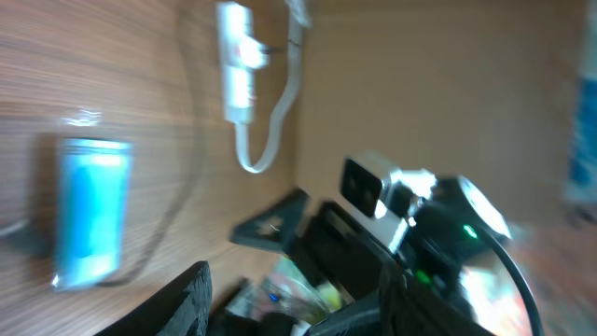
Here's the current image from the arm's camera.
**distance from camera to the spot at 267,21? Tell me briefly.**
About 68.6 cm.

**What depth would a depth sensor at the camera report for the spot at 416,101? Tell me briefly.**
89.7 cm, roughly.

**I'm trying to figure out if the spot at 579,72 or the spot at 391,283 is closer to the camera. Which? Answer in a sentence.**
The spot at 391,283 sits closer.

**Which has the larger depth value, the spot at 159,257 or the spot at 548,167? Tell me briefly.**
Looks like the spot at 548,167.

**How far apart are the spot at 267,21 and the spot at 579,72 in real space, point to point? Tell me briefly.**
Straight line: 82.4 cm.

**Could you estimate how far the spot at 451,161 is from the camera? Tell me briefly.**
90.2 cm, roughly.

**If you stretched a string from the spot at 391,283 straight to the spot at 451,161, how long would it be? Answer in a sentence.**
My estimate is 92.5 cm.

